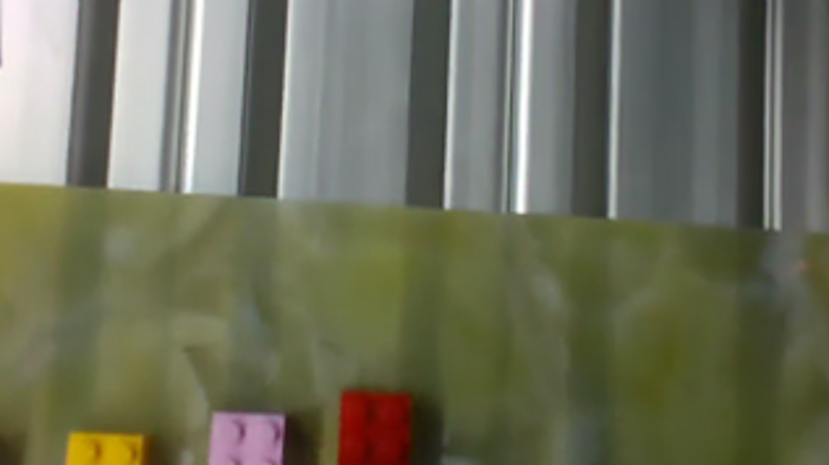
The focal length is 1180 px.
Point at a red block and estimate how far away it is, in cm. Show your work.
Position in the image: (372, 463)
Endpoints: (338, 462), (409, 464)
Size in pixels = √((409 - 338)² + (464 - 462)²) = 71 px
Physical size ≈ 1.6 cm
Distance from the camera = focal length × physical size / size in pixels = 1180 × 1.6 / 71 = 26.6 cm
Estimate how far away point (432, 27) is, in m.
0.286
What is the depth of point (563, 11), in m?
0.288
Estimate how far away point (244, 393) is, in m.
0.271
